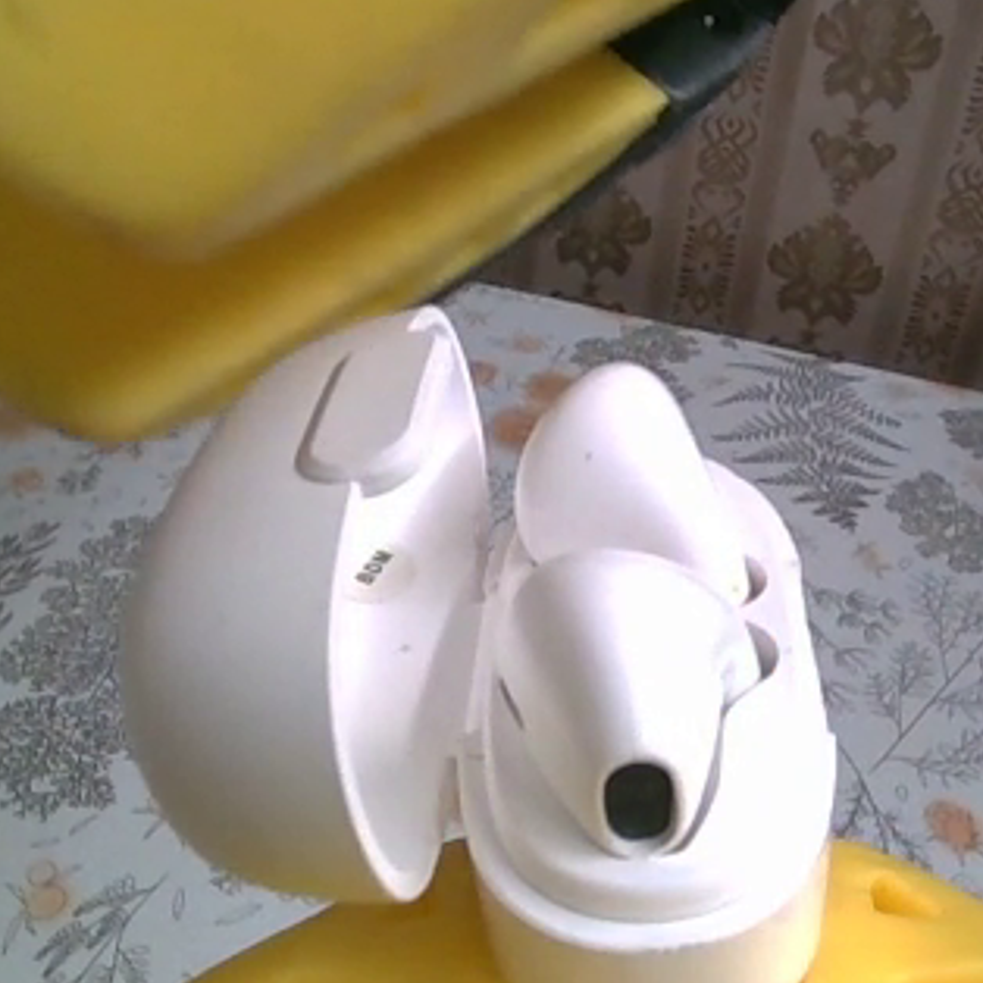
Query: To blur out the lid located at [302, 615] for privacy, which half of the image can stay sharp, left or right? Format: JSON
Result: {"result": "right"}
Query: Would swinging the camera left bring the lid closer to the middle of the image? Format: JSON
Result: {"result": "yes"}
